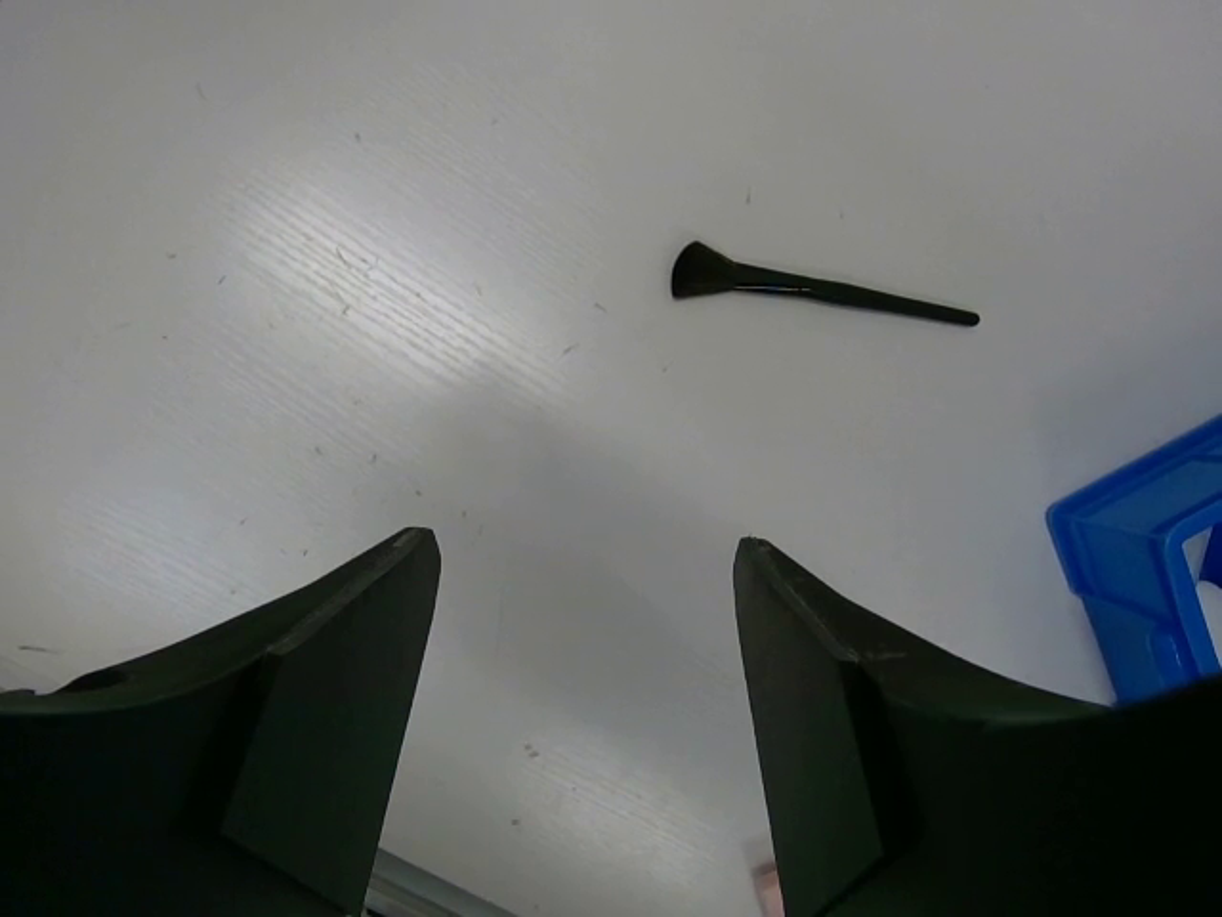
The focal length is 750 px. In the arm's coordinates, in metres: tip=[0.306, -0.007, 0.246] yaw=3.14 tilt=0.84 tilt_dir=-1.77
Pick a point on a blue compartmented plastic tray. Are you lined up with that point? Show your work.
Blue compartmented plastic tray: at (1121, 530)
Going straight down, the gripper lands at: (506, 468)
Offset right in the image ~ 0.305 m
Offset up in the image ~ -0.031 m
Image right, in the arm's axes = (cos(yaw), sin(yaw)) = (cos(3.14), sin(3.14)) = (-1.000, 0.002)
Image up, in the arm's axes = (-sin(yaw), cos(yaw)) = (-0.002, -1.000)
Move = offset right * image right + offset up * image up = 0.305 * (-1.000, 0.002) + (-0.031) * (-0.002, -1.000) = (-0.305, 0.032) m
New position = tip + move = (0.306, -0.007) + (-0.305, 0.032) = (0.001, 0.025) m
Length of the move = sqrt((-0.305)**2 + 0.032**2) = 0.307 m
Lined up (within 0.02 m)? 0.307 >= 0.02, so no
